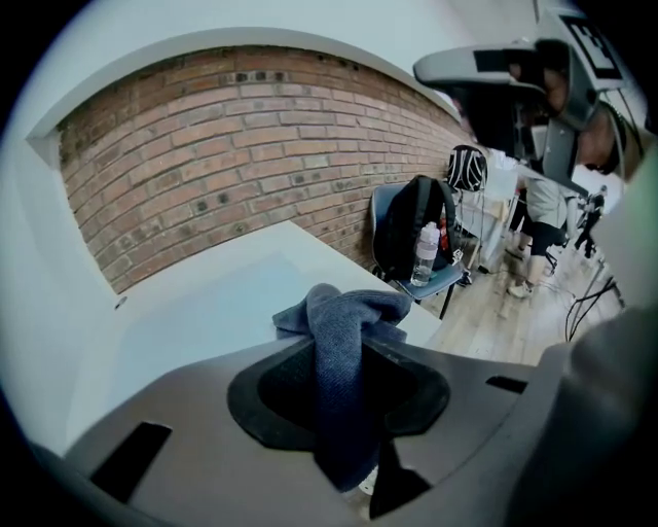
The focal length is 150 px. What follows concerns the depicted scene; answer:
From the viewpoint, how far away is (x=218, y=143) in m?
0.360

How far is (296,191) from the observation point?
58.5 cm

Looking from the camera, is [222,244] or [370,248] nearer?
[222,244]

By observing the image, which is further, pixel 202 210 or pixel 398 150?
pixel 398 150

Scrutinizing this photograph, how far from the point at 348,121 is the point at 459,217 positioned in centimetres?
131.7

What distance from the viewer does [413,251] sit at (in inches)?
25.98

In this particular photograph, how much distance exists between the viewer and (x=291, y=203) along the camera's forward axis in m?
0.595

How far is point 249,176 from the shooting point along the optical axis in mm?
464

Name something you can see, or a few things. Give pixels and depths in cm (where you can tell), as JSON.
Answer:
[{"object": "clear bottle", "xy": [426, 253]}, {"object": "black backpack", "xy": [406, 232], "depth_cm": 65.0}, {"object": "blue chair", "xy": [437, 286], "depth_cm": 66.6}]

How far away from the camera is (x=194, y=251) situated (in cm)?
45.5

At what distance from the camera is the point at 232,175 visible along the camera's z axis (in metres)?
0.432

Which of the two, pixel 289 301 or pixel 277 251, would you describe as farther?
pixel 277 251

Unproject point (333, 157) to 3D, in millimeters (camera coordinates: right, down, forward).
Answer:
(6, -449, 601)

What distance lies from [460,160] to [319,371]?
5.410ft

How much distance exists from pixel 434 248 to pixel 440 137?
1202 mm

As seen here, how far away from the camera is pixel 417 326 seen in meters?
0.184

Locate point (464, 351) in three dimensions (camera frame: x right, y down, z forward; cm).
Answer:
(82.9, 56.8, 71.5)

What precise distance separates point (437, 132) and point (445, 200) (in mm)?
902
